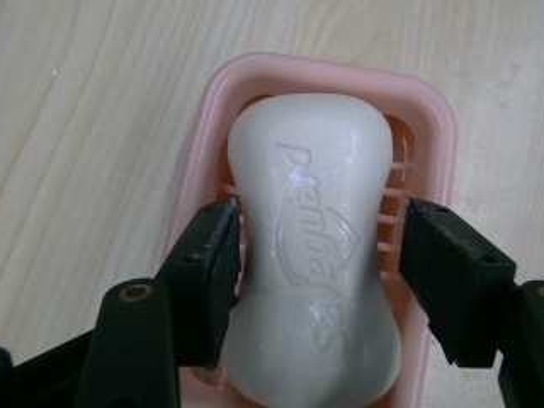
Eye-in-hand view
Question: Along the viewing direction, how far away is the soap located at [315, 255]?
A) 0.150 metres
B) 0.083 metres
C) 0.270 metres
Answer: B)

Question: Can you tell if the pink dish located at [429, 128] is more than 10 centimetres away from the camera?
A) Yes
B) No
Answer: A)

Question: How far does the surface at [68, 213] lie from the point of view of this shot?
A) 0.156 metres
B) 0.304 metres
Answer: A)

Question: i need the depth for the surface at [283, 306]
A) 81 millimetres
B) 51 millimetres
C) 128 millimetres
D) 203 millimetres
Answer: A)

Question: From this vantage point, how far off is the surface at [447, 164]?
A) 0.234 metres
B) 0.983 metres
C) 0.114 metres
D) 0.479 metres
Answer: C)

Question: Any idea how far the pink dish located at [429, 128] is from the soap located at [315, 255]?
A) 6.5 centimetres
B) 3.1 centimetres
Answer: A)

